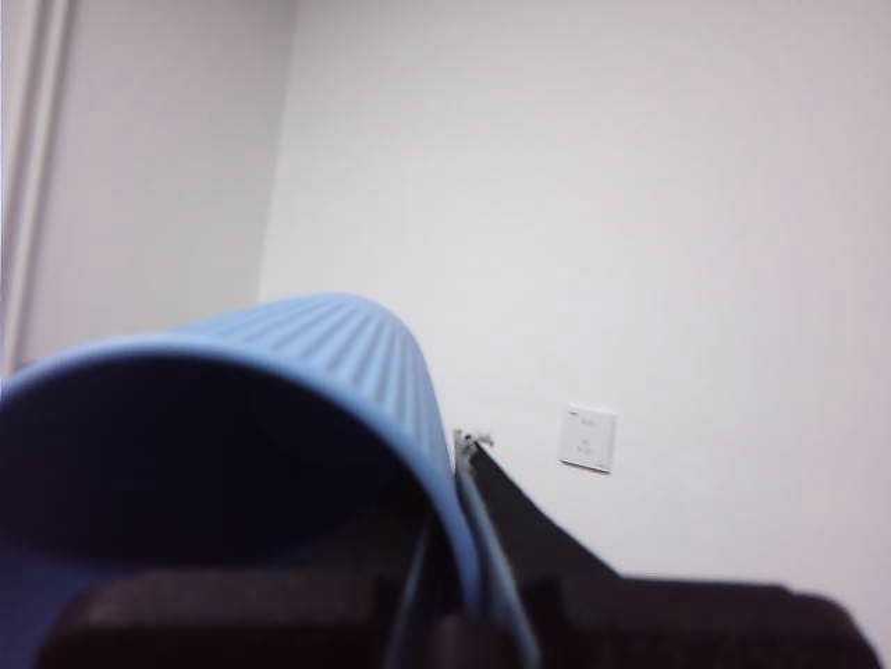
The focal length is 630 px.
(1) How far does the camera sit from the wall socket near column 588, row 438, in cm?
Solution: 96.8cm
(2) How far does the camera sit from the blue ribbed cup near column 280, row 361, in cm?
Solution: 8.7cm
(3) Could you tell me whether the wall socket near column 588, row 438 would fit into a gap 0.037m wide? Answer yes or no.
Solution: No
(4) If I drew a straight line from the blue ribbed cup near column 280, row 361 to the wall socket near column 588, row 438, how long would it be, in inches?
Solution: 36.4in
